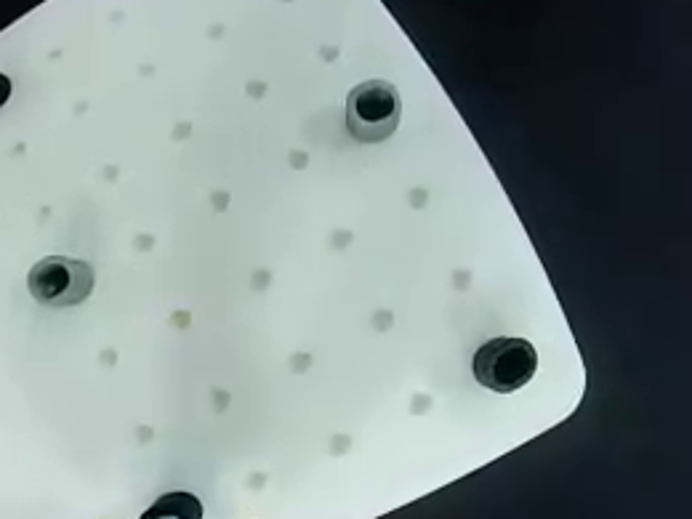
**Tell me the distance from the viewpoint to the spot at pixel (413, 419). In mm, please. Reply in plain English.**
Looks like 120 mm.

**What is the distance between the spot at pixel (27, 182) and the spot at pixel (557, 302), measured point to point, in mm? Reply in plain English.**
132 mm

**Distance between the spot at pixel (528, 472) and the spot at pixel (38, 134) please
In mm, please. Reply in plain English.**
Roughly 147 mm.

**What's the depth of the spot at pixel (557, 302) in this frame, in mm? Reply in plain English.**
Around 125 mm.

**The spot at pixel (27, 182): more than 200 mm from the lens or not?**
no

**Depth estimate for the spot at pixel (528, 472), please. In mm, please. Reply in plain English.**
Approximately 123 mm.

